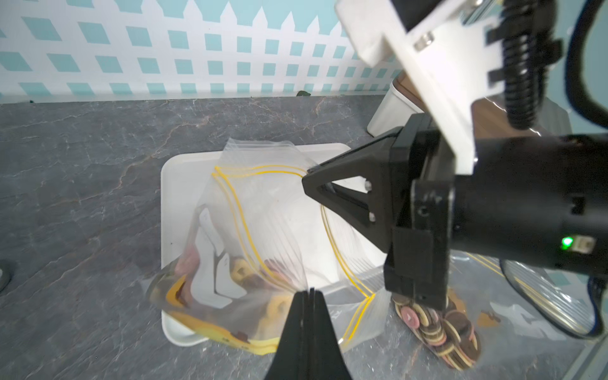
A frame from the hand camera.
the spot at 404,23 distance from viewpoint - 8 centimetres
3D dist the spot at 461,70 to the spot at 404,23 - 3 centimetres
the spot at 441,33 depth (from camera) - 8 centimetres
